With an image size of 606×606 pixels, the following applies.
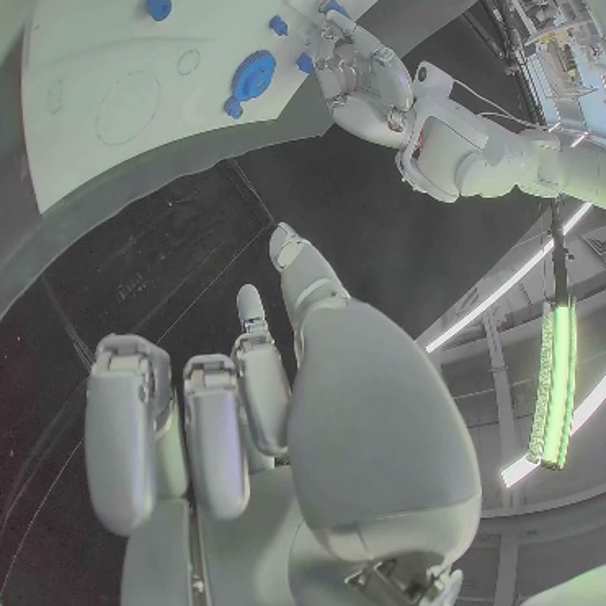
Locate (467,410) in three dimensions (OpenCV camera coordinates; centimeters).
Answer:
(215.3, 107.5, 222.7)

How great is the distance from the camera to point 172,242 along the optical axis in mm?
705

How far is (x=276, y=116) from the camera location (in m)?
0.385

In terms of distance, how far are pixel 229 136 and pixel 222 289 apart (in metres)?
0.567

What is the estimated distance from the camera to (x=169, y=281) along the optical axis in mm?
698

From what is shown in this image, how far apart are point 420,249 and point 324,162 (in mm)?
641

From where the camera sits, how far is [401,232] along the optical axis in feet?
3.590

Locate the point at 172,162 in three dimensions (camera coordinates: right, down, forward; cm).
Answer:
(-17.8, -15.7, 25.3)

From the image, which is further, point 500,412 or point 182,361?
point 500,412

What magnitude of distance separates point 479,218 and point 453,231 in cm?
19.7

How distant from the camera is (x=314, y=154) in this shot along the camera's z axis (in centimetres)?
94.7

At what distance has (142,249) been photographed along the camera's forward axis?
62.7 centimetres

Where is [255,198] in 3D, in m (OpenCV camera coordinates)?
(-0.217, -0.388, 0.971)

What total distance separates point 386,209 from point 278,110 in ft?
2.747

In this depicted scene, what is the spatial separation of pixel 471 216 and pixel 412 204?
39.6 centimetres

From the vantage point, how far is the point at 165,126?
18.9 centimetres

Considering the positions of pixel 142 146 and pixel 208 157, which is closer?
pixel 142 146

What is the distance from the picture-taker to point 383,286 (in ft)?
3.983

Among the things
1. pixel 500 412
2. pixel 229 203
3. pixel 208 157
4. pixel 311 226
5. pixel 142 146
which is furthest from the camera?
pixel 500 412

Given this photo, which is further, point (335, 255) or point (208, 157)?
point (335, 255)

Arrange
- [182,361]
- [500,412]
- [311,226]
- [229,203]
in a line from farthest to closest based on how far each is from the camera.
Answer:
[500,412] > [311,226] > [229,203] > [182,361]

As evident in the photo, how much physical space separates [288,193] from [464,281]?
113.0cm

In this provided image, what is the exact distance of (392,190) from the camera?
99.8 cm
